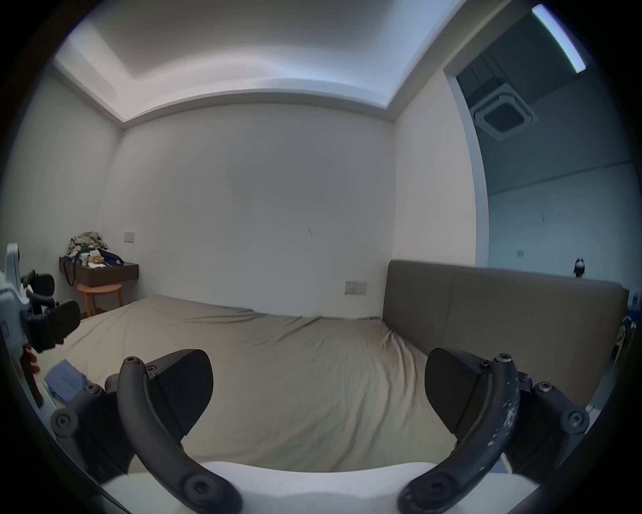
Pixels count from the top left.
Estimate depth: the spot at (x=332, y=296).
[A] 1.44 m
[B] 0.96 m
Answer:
[A] 1.44 m
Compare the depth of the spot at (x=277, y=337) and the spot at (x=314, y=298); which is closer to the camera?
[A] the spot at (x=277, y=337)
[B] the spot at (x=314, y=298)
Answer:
[A] the spot at (x=277, y=337)
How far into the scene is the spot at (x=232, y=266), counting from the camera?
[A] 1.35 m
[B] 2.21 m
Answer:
[A] 1.35 m
